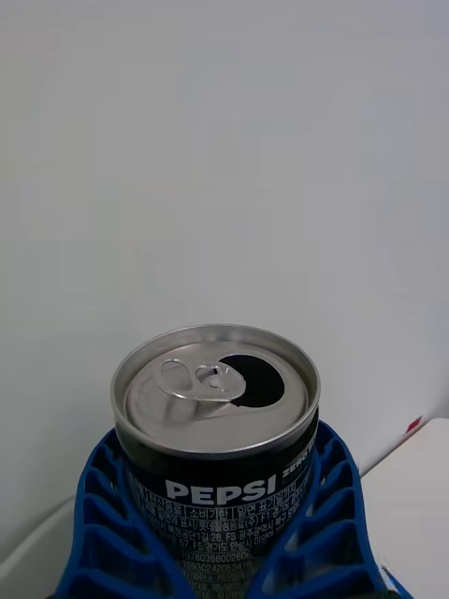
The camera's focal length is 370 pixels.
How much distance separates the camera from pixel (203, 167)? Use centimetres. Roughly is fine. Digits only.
19
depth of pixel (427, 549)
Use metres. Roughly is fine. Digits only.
0.43
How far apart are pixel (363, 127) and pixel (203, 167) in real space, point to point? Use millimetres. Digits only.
134
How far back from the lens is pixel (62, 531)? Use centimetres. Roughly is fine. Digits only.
20
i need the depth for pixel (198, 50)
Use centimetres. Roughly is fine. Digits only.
17
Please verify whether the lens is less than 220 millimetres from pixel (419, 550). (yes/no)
no
